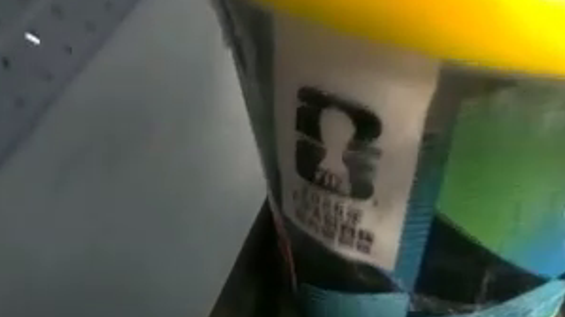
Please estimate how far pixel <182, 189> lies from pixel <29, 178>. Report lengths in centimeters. Around 7.6 cm
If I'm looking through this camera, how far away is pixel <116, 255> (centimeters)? Around 28.0 cm
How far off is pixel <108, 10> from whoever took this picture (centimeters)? Around 41.7 cm
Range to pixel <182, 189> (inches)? Around 12.2 in
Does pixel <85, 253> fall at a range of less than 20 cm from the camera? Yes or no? No
